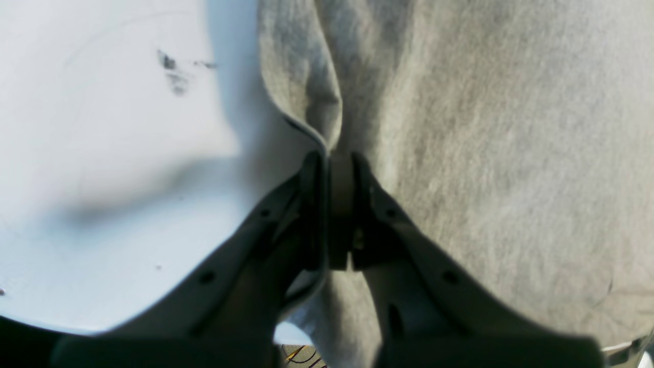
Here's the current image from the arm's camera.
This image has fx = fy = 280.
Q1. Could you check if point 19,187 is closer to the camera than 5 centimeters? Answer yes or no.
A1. No

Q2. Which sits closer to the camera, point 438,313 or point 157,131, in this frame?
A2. point 438,313

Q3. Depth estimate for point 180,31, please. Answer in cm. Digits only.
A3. 10.5

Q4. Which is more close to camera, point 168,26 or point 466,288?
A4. point 466,288

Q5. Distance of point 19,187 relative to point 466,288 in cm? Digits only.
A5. 15.2

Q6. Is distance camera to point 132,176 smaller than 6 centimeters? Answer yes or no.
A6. No

